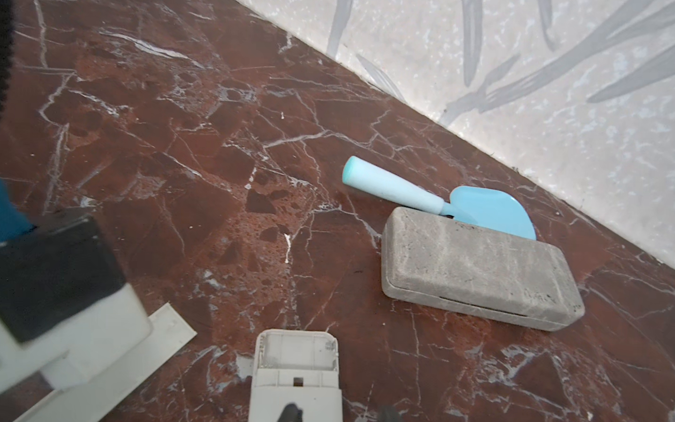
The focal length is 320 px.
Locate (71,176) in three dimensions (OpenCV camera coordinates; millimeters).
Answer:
(-211, -25, 254)

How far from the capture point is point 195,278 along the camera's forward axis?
8.86 inches

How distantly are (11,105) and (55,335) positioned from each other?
0.307 meters

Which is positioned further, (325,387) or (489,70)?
(489,70)

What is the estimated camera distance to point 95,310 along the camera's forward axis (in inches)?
3.87

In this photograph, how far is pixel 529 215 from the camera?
363 millimetres

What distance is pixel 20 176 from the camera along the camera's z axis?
0.244m

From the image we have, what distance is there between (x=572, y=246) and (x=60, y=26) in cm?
61.5

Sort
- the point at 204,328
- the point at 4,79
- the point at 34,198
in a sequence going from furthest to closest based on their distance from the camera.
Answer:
the point at 34,198 → the point at 204,328 → the point at 4,79

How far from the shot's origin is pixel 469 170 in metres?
0.389

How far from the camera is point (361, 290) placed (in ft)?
0.822

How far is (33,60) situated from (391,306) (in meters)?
0.414

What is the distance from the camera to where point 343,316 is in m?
0.234

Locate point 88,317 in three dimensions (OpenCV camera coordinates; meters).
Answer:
(-0.078, 0.031, 0.097)

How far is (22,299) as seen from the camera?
0.085m

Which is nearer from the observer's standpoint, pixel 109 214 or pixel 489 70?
pixel 109 214

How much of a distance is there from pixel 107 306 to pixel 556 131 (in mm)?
480

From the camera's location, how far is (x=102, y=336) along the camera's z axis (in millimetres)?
100

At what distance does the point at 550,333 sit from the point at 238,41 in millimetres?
481

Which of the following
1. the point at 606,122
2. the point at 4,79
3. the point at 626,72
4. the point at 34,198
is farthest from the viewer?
the point at 606,122

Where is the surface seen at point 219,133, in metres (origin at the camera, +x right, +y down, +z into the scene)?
(-0.119, -0.071, 0.326)

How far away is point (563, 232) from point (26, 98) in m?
0.553

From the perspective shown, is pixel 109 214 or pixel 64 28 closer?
pixel 109 214
